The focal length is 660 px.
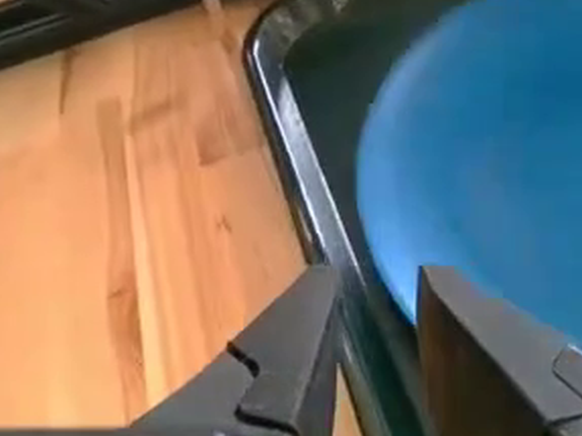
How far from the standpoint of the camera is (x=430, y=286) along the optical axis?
9.5 cm

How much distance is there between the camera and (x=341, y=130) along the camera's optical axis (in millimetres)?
369

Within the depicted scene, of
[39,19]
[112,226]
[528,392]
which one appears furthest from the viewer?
[39,19]

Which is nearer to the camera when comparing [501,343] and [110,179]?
[501,343]

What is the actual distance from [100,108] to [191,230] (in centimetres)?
14.0

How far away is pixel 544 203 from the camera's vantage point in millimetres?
304

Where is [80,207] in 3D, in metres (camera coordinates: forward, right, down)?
(0.381, -0.120, -0.006)

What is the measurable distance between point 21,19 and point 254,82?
0.757ft

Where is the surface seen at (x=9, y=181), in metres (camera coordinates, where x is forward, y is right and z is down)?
(0.411, -0.173, -0.023)

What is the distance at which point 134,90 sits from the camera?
0.44m

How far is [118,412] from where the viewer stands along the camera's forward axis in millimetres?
292

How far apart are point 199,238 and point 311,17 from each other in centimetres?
18.0

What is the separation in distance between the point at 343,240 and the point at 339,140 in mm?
72

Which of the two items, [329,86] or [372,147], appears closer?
[372,147]

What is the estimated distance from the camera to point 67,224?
37.5 centimetres

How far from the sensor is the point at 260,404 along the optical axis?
0.06 metres

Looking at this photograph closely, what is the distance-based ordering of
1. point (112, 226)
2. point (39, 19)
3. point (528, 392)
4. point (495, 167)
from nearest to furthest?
point (528, 392) < point (495, 167) < point (112, 226) < point (39, 19)

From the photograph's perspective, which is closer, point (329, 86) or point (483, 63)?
point (483, 63)

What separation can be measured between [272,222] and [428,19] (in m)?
0.18

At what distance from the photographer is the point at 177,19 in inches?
19.34

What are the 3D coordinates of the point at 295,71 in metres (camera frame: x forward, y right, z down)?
(0.411, 0.003, -0.092)

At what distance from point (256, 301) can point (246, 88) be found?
0.16 meters

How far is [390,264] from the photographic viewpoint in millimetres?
285
